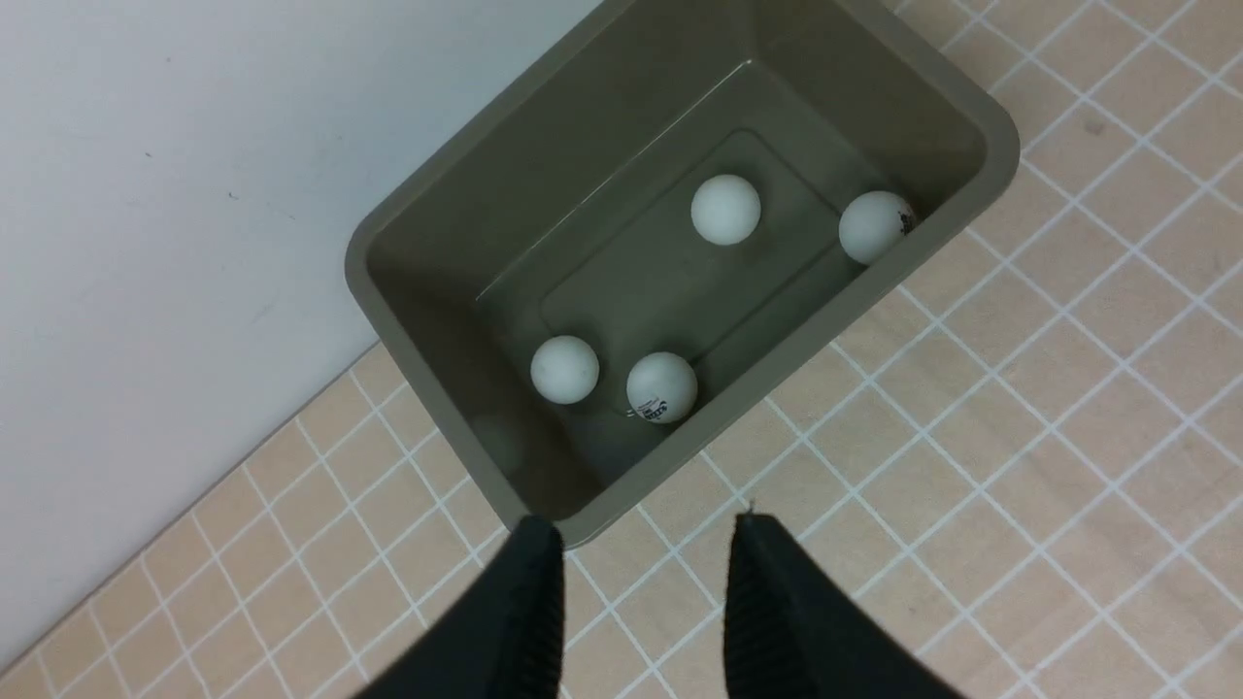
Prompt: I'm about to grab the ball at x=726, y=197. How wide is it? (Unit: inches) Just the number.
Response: 1.6

